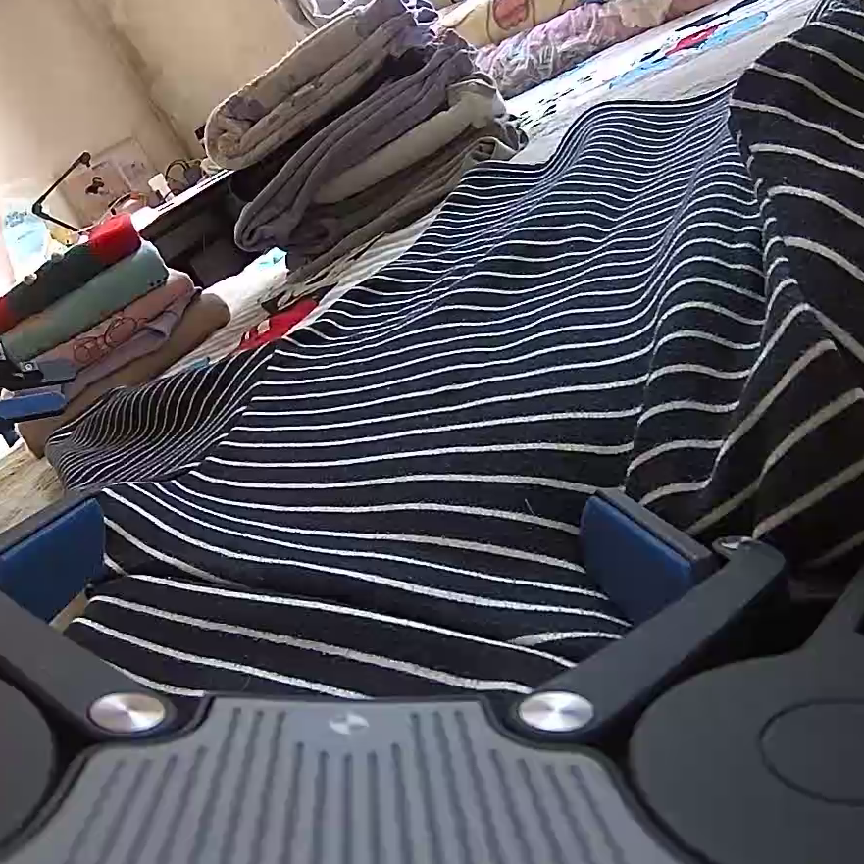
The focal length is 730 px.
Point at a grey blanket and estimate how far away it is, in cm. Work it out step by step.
Position in the image: (413, 98)
Edges: (238, 244), (466, 44)
Span in pixels = sqrt((466 - 238)^2 + (244 - 44)^2) = 303 px
Real span ≈ 28.4 cm
Depth = focal length * real span / span in pixels = 730 * 28.4 / 303 = 68.4 cm
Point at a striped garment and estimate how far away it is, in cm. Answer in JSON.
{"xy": [702, 310], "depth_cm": 15.4}
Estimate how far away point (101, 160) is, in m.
2.207
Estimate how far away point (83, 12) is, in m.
2.434
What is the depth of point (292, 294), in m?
0.618
